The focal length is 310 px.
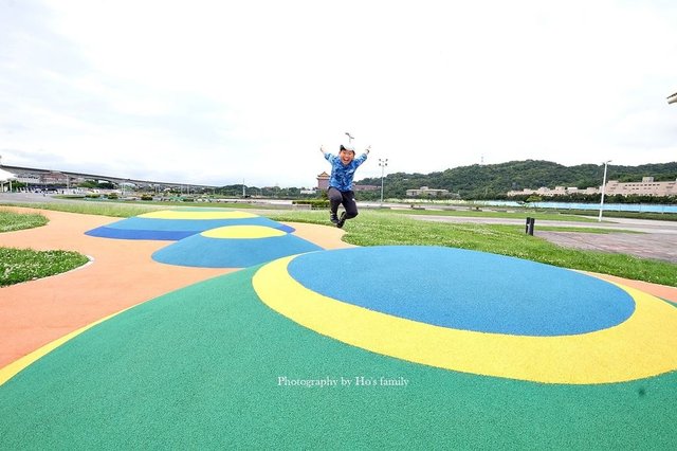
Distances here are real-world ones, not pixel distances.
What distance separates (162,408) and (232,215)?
20.5m

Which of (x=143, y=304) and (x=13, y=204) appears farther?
(x=13, y=204)

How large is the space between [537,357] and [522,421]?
1.12 m

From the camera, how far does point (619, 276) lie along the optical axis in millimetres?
12586

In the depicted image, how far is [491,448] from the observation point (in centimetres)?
256

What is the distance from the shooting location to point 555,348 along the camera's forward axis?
3.85 meters

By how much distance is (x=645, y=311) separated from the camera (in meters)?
5.26

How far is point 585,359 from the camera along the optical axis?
12.1ft

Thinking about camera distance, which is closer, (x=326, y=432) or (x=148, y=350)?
(x=326, y=432)

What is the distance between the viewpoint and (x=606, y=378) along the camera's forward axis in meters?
3.39

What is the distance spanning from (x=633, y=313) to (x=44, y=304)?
12.4m

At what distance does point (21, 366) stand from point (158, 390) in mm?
3221

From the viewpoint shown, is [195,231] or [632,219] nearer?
[195,231]

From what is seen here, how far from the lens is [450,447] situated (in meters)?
2.57

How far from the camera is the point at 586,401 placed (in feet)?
10.0

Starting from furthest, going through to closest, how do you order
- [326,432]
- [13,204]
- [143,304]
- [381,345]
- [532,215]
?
[532,215] → [13,204] → [143,304] → [381,345] → [326,432]

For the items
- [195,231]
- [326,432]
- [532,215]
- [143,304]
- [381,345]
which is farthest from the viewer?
[532,215]

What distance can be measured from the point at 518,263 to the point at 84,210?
38.3m

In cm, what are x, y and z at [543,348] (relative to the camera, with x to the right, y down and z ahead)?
(250, 151, 382)

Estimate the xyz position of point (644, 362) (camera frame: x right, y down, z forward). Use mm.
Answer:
(3668, 1641, 3742)

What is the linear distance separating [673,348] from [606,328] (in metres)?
0.70

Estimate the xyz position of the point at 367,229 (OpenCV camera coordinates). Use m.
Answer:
(2.25, 0.29, 24.19)

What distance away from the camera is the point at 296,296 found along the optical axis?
545 cm
